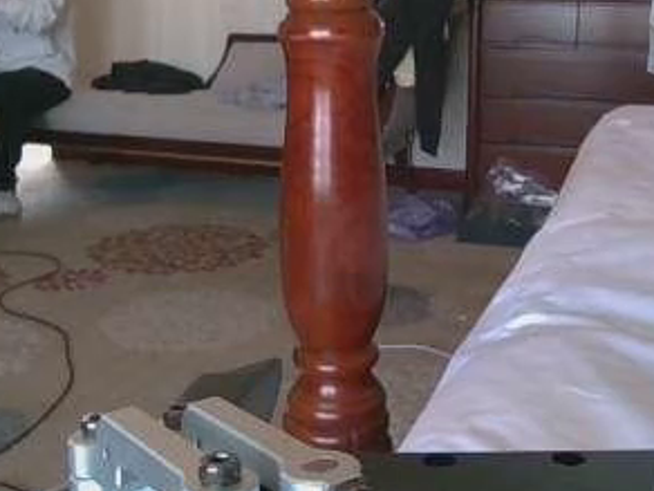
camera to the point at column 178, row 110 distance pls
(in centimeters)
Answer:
345.3 cm
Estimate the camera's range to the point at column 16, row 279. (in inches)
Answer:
106.1 in
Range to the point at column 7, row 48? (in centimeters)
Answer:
348.4 cm
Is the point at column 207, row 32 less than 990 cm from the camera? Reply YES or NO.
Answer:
YES
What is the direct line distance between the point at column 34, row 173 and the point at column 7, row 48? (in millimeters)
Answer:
737 mm
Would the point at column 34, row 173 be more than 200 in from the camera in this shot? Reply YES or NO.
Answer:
NO
